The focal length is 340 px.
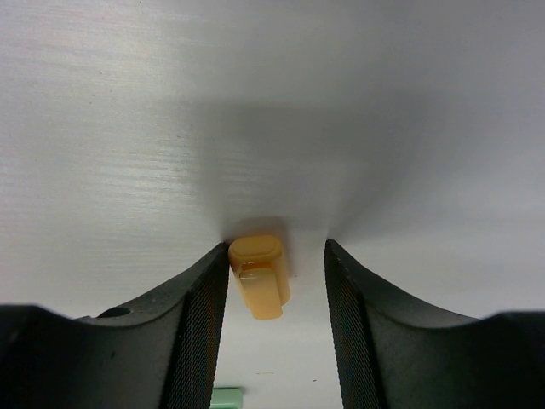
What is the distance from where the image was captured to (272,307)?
0.156m

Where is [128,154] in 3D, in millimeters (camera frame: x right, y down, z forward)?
(-51, -18, 114)

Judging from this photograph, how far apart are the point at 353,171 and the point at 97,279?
132mm

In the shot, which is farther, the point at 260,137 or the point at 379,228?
the point at 379,228

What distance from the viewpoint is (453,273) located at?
0.575 feet

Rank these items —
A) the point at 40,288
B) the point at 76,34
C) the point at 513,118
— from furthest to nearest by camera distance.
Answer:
1. the point at 40,288
2. the point at 513,118
3. the point at 76,34

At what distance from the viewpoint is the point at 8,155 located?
0.365ft

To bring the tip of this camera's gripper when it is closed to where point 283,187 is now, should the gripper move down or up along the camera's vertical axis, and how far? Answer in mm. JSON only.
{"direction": "up", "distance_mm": 25}

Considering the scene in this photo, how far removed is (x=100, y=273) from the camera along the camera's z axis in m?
0.159

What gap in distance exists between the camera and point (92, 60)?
92mm

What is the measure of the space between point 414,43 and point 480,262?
12.5 cm

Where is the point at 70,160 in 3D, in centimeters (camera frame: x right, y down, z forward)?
(-7.1, -1.6, 11.4)

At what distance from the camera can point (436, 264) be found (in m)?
0.168

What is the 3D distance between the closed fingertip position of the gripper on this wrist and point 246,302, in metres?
0.029

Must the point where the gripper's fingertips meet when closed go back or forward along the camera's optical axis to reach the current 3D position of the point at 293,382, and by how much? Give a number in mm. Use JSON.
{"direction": "forward", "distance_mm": 125}

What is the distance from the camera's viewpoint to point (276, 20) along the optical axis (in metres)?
0.087

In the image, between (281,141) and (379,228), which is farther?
(379,228)

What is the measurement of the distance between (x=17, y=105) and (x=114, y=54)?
0.037m

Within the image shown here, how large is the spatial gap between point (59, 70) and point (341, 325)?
0.113 meters

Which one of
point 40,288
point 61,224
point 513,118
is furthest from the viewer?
point 40,288

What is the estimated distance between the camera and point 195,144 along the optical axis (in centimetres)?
11.2

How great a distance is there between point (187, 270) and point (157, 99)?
0.054m

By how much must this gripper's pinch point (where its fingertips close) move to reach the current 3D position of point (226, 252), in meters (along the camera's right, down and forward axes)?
(-0.019, 0.001, -0.012)

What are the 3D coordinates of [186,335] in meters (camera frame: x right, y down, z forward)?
(-0.022, 0.032, 0.082)

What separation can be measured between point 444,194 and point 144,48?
0.119 m

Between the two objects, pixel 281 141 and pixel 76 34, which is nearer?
pixel 76 34

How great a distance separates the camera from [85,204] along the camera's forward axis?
0.421 ft
